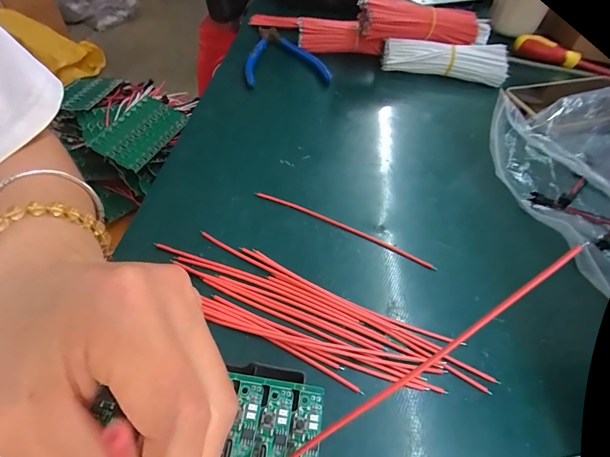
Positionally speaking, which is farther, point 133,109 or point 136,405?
point 133,109

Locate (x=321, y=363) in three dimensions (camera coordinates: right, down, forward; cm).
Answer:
(0.9, 7.7, 19.3)

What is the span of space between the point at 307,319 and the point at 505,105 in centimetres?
25.9

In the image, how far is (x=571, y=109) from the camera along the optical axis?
310 millimetres

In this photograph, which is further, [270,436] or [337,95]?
[337,95]

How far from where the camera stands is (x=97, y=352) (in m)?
0.092

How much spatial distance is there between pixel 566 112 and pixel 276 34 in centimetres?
34.2

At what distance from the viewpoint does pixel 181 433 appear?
0.090 metres

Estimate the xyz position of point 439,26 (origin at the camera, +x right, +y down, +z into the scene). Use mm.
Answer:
(157, -236, 398)

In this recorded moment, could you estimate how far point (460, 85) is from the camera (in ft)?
1.374

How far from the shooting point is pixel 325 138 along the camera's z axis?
1.096 feet

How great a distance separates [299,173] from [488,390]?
20.2 centimetres

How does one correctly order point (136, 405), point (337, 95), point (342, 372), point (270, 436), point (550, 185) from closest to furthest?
point (136, 405)
point (270, 436)
point (342, 372)
point (550, 185)
point (337, 95)

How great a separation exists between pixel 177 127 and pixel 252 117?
0.264m

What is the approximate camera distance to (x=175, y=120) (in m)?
0.578

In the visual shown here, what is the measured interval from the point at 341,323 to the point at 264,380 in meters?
0.064

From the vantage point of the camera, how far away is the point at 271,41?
445 mm

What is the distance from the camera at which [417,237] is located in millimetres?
259

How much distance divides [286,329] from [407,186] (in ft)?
0.540

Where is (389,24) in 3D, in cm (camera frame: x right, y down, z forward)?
(9.3, -22.5, 37.5)

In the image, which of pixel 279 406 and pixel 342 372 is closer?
pixel 279 406

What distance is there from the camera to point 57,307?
0.322 feet

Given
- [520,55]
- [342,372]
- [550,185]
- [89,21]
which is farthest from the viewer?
[89,21]
